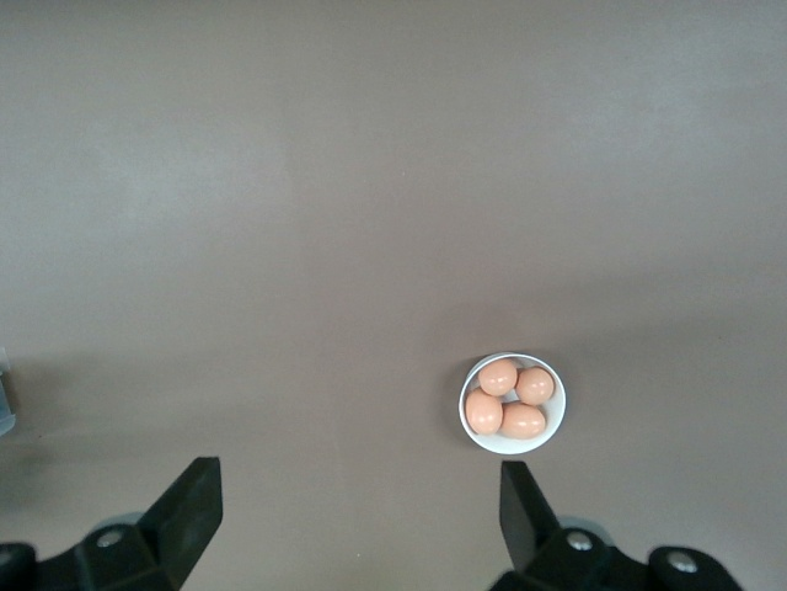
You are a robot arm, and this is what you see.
Question: Roughly how far is the bowl at column 553, row 409 from the smooth tan-orange egg at column 496, row 376 in the actual scene?
Answer: about 8.2cm

Question: The smooth tan-orange egg at column 496, row 376 less wide than 2.2cm? Answer yes or no.
Answer: no

Question: what is distance of the bowl to the camera
Answer: about 53.3cm

Question: How far from the camera would you say the smooth tan-orange egg at column 496, row 376 is?
Answer: about 51.6cm

Question: Looking at the bowl, how wide is it?
Answer: about 11.7cm

